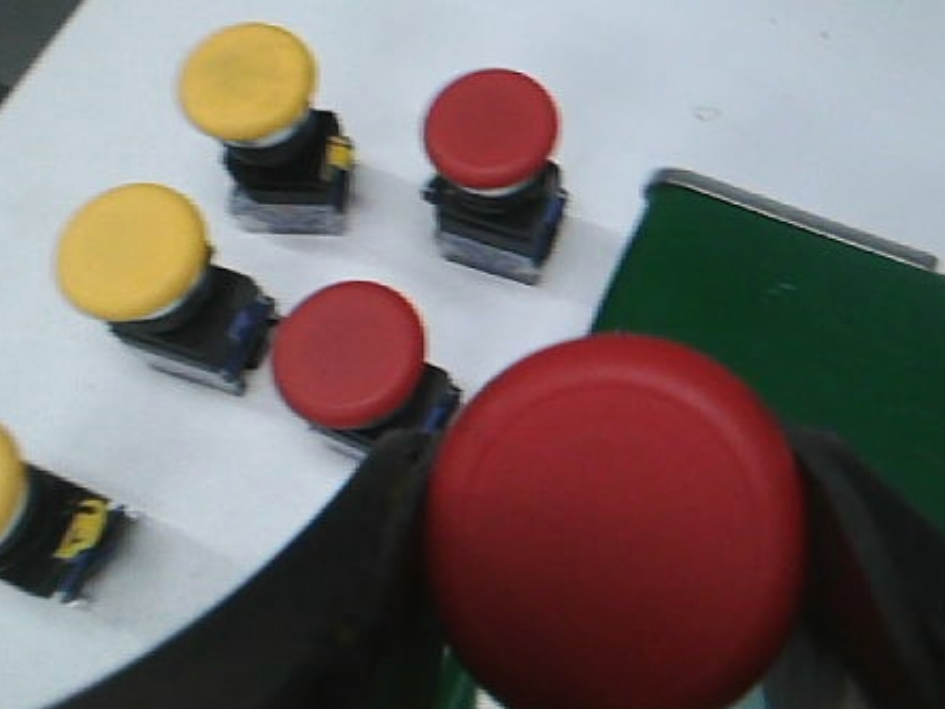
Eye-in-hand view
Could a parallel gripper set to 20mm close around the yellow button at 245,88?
no
